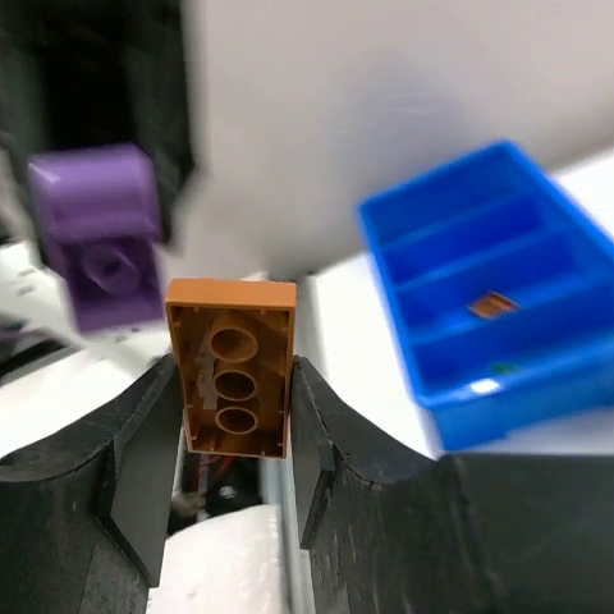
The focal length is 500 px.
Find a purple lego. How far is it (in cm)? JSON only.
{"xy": [95, 195], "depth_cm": 14.8}
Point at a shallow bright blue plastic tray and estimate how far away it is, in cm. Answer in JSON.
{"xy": [481, 224], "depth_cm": 57.5}
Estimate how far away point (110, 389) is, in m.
0.782
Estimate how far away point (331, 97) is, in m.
0.643
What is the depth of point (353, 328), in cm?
62.2
